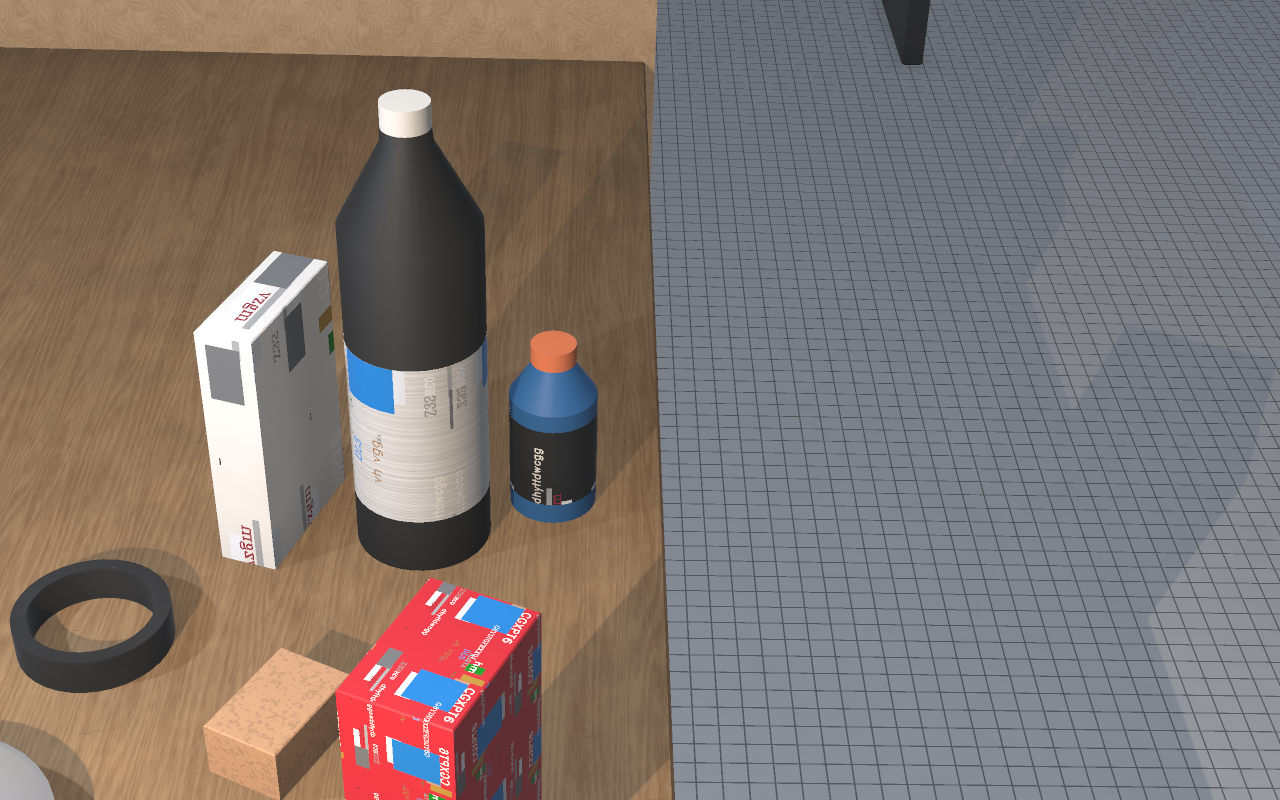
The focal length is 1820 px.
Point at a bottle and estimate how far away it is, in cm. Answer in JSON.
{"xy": [553, 433], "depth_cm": 117.6}
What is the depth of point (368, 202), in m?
1.044
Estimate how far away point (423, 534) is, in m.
1.157
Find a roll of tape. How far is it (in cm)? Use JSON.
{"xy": [101, 662], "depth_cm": 106.3}
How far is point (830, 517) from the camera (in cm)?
223.6
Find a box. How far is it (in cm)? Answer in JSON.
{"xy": [271, 407], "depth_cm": 111.4}
